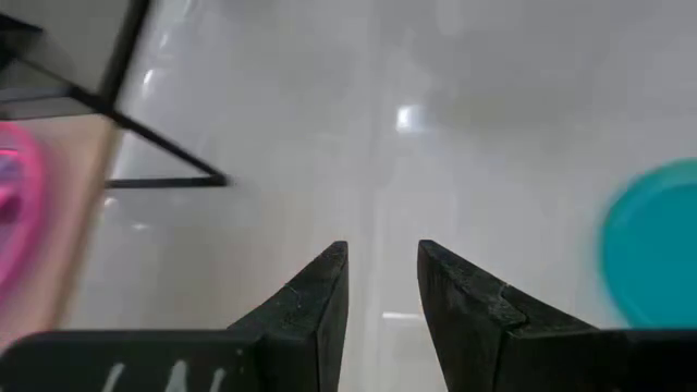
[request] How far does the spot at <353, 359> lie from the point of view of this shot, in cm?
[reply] 29.5
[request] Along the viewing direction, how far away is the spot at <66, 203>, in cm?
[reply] 23.7
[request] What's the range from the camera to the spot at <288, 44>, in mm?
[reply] 424
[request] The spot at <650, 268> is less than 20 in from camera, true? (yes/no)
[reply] Yes
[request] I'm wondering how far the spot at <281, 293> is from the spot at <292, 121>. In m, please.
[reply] 0.336
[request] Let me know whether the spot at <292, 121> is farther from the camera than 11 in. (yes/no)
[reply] Yes
